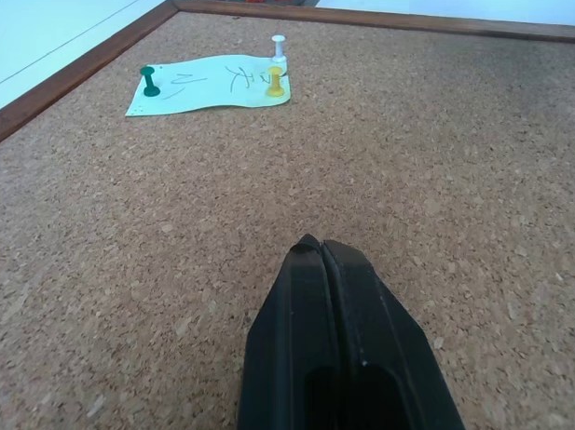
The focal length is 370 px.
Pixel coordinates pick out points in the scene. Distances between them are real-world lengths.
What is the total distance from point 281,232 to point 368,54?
0.130 metres

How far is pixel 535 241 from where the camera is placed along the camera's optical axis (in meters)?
0.110

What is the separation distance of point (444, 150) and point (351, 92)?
0.178 ft

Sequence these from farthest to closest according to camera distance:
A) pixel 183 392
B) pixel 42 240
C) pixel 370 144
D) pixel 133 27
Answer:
pixel 133 27 > pixel 370 144 > pixel 42 240 > pixel 183 392

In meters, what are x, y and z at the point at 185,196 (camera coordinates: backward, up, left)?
(-0.131, 0.006, 0.036)

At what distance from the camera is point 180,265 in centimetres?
11.1

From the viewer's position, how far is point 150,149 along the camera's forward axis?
0.150 meters

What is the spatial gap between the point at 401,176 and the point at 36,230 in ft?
0.417

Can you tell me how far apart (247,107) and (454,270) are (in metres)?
0.112

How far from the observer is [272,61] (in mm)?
195

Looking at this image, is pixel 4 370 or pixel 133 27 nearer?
pixel 4 370

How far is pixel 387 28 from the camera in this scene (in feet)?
0.719

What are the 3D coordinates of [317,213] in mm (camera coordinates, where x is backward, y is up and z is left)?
(-122, 0, -10)

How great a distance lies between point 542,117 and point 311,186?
105 mm

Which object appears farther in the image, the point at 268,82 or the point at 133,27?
the point at 133,27

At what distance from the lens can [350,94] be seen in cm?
17.0

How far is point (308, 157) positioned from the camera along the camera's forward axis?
14.1cm

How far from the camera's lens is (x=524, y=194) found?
4.85 inches

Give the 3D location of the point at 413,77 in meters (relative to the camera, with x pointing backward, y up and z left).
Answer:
(-0.178, 0.067, -0.061)

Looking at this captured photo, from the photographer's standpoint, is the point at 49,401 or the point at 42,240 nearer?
the point at 49,401

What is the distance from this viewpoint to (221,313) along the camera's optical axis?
0.100 metres

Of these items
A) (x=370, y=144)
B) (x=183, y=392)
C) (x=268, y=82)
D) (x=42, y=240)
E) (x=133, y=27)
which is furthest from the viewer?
(x=133, y=27)
